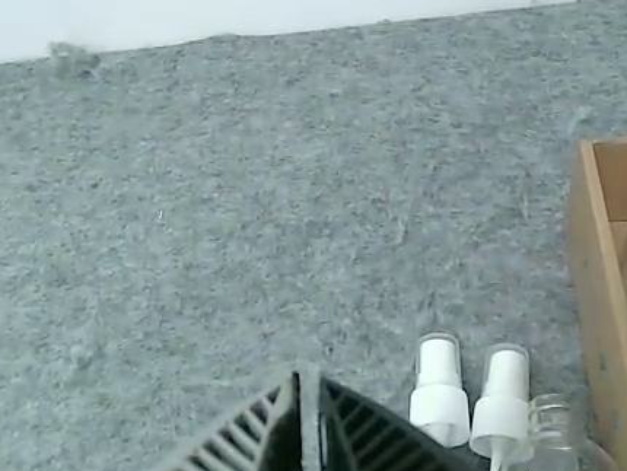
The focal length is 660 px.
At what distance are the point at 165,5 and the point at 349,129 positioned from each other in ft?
0.56

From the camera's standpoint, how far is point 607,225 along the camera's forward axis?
251mm

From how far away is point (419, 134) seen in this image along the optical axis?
39.0 cm

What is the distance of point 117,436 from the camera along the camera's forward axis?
28.8 centimetres

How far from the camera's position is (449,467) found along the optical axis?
0.10 meters

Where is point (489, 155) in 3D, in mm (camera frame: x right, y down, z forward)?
(100, -46, 370)

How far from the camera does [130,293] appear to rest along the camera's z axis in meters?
0.34

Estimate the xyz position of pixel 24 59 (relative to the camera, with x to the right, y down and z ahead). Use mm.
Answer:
(-208, -127, 510)

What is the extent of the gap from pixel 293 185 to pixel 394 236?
71 millimetres

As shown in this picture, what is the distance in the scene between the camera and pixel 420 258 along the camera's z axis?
32.7 cm

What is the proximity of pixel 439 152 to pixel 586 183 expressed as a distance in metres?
0.12

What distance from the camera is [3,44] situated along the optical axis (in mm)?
503

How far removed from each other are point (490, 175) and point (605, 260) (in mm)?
124

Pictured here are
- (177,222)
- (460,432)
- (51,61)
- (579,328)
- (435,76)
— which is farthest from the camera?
(51,61)

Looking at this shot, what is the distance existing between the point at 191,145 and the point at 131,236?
7.4 cm

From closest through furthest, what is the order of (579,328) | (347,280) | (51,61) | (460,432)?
(460,432) < (579,328) < (347,280) < (51,61)

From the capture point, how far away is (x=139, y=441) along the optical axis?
285mm

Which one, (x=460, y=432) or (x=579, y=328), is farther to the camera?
(x=579, y=328)

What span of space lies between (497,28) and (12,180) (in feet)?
1.07

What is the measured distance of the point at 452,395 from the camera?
0.25 meters

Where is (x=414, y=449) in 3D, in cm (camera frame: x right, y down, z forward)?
(1.6, 3.4, 10.2)

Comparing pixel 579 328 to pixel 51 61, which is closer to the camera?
pixel 579 328

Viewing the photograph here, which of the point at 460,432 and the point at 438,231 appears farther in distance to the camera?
the point at 438,231
